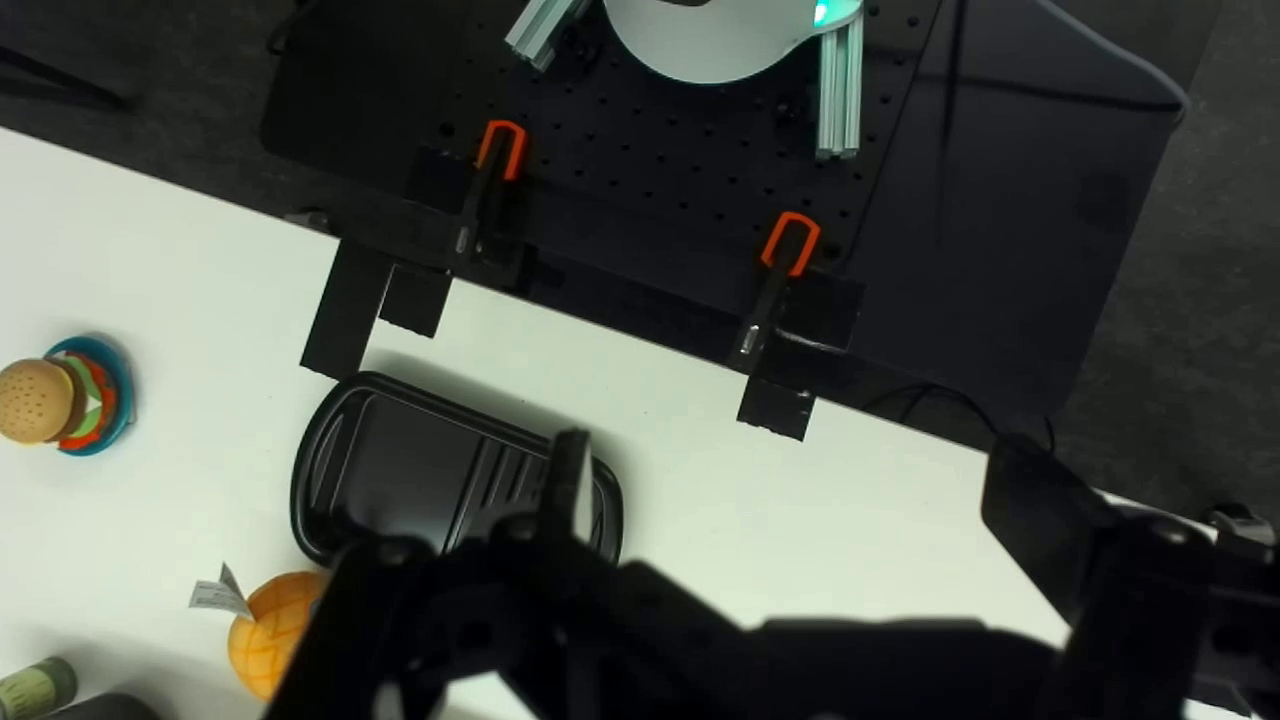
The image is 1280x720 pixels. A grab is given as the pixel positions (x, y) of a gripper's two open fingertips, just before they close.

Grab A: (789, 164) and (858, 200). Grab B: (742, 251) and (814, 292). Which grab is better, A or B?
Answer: B

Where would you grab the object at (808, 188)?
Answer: [[746, 250], [816, 283]]

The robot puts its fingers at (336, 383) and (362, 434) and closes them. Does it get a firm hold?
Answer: Yes

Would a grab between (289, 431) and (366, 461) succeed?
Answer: Yes

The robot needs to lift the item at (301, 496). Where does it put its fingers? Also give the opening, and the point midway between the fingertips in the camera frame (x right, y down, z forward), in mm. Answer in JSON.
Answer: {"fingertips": [[337, 367], [369, 437]], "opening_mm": 61, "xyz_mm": [-228, 32, 578]}

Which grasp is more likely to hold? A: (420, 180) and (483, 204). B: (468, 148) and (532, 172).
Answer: B

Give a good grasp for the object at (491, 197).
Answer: [[449, 201], [524, 219]]

